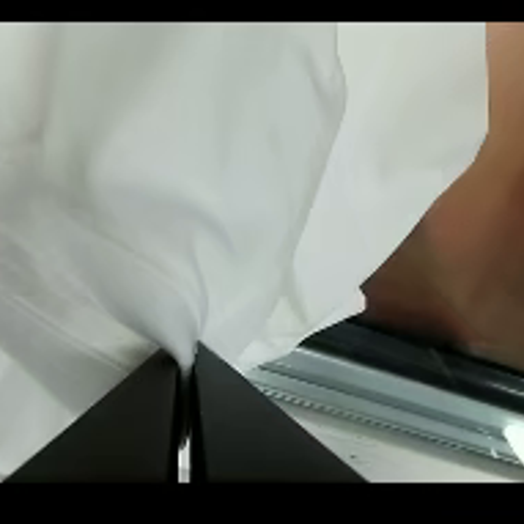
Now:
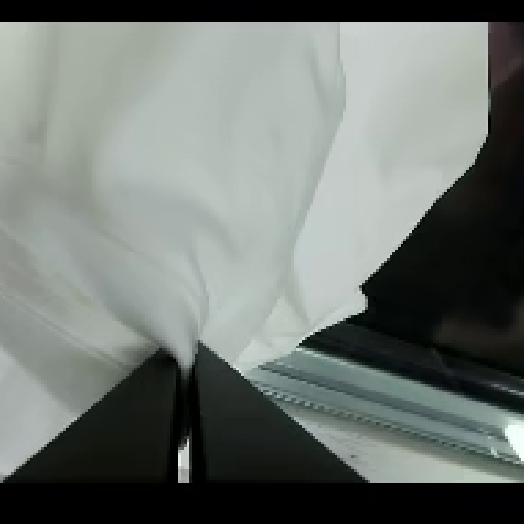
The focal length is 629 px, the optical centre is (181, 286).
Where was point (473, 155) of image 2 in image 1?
[474, 154]
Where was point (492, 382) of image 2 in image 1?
[492, 382]
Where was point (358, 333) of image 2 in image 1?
[358, 333]
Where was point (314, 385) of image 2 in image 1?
[314, 385]
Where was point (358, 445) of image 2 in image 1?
[358, 445]
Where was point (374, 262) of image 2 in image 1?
[375, 263]
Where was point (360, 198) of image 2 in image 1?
[360, 198]
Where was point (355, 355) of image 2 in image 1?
[355, 355]
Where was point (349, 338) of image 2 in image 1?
[349, 338]
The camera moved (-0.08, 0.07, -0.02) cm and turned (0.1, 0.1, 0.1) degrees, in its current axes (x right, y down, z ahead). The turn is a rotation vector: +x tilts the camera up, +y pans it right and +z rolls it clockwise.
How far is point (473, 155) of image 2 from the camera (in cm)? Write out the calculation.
In image 1: (474, 154)
Lens distortion: small
With the camera's turn undone = (474, 154) rotated by (-0.1, -0.1, -0.1) degrees = (472, 155)
Shift in x = 472 - 473 = -1 px, too small to triangulate
Estimated depth ≈ 32.2 cm
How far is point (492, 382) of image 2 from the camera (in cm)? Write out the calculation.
In image 1: (492, 382)
Lens distortion: small
With the camera's turn undone = (492, 382) rotated by (-0.1, -0.1, -0.1) degrees = (491, 382)
Shift in x = 491 - 492 = -1 px, too small to triangulate
Estimated depth ≈ 39.2 cm
